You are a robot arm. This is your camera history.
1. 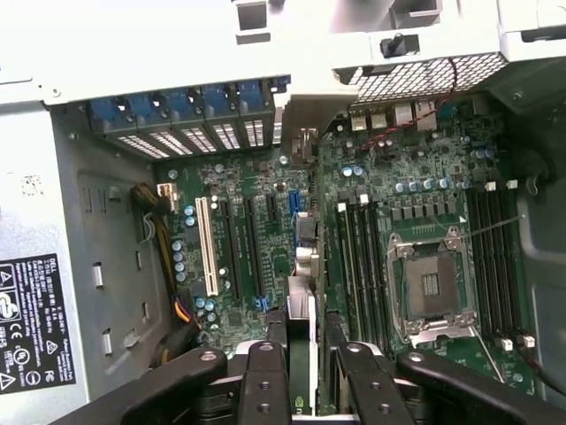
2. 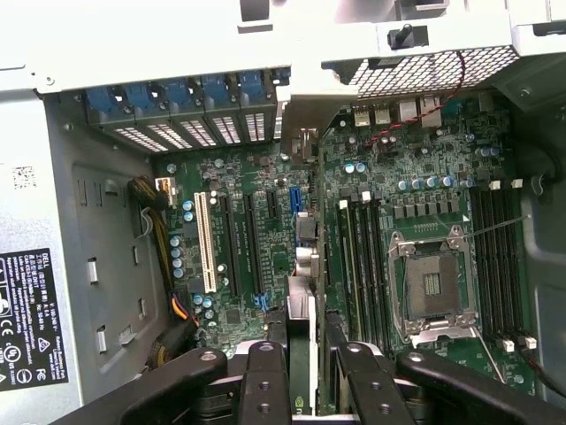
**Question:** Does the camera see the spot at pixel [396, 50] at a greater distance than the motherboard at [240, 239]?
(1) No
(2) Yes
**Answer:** 1

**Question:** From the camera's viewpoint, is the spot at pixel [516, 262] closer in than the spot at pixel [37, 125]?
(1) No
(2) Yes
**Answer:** 1

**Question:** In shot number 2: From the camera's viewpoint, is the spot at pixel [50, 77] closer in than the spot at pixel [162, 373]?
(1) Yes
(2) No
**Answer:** 2

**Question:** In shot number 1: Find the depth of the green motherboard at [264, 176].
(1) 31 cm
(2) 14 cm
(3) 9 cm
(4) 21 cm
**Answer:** 1

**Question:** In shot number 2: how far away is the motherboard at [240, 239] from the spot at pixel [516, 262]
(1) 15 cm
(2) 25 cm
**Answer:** 2

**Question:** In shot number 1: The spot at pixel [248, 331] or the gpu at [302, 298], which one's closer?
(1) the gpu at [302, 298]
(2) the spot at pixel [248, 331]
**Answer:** 1

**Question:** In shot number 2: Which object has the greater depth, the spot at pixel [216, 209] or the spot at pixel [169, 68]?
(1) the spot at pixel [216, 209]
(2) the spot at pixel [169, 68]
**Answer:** 1

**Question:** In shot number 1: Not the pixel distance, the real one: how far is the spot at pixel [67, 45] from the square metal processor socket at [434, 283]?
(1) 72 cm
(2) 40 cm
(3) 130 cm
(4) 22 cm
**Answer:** 2

